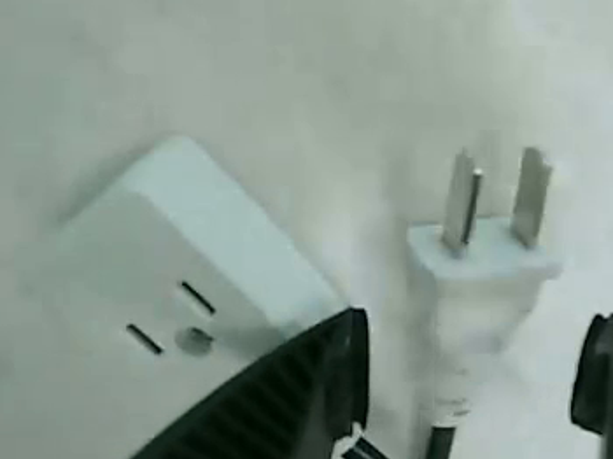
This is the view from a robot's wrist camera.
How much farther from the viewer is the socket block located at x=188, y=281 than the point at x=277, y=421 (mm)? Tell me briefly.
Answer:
Something like 31 millimetres.
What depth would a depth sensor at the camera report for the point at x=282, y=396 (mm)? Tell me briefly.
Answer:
Close to 111 millimetres.
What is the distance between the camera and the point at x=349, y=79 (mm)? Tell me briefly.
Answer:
Roughly 122 millimetres from the viewpoint.
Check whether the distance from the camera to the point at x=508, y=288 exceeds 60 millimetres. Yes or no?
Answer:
yes
